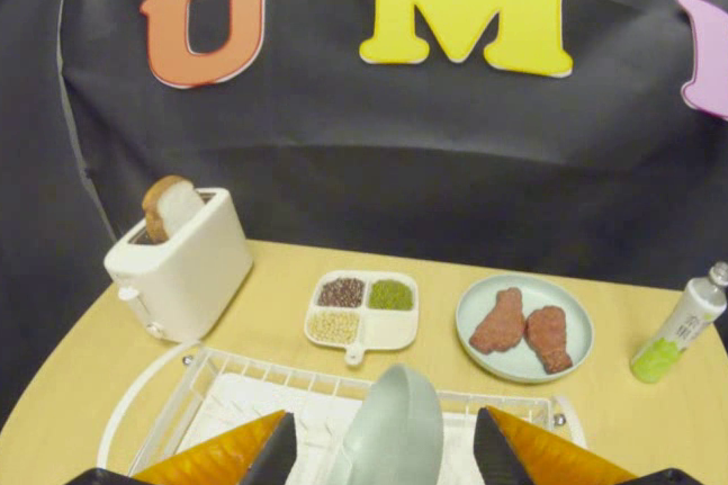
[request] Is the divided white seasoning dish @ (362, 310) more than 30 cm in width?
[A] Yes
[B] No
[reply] B
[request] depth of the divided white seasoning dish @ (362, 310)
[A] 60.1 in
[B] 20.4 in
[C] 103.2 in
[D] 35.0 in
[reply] B
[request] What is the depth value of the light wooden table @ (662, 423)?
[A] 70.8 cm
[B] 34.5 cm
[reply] B
